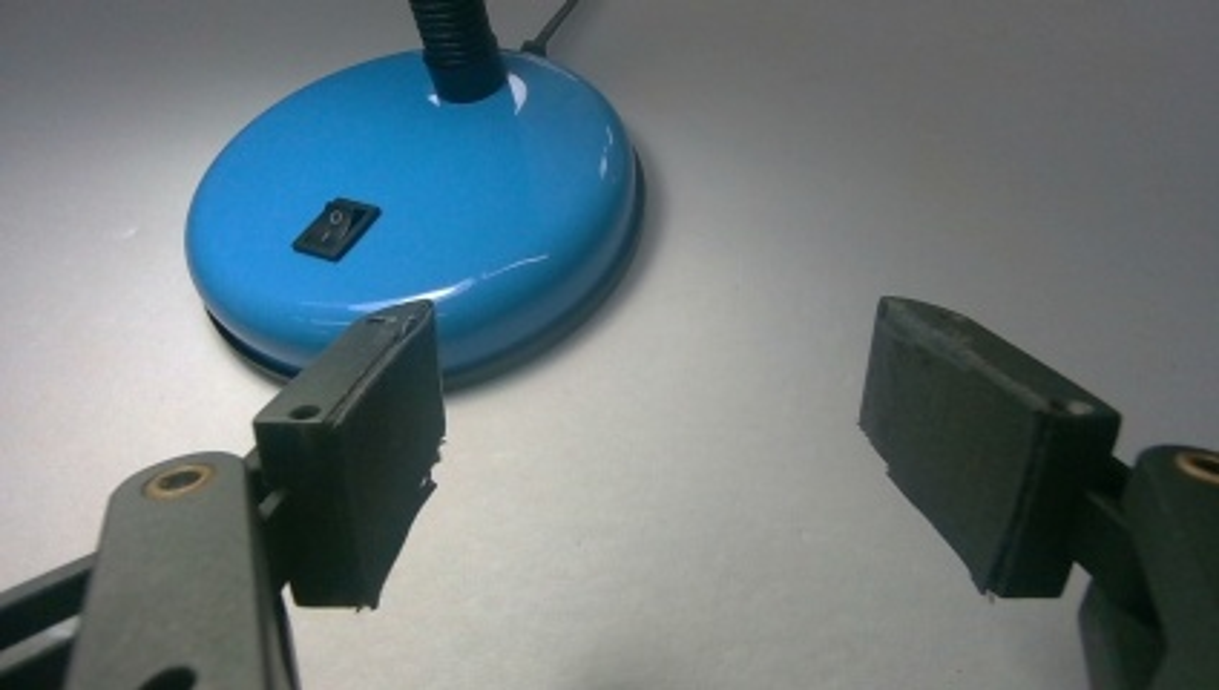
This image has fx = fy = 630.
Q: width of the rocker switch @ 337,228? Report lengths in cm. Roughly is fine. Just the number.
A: 2
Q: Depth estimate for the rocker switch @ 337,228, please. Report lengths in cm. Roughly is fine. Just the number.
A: 17
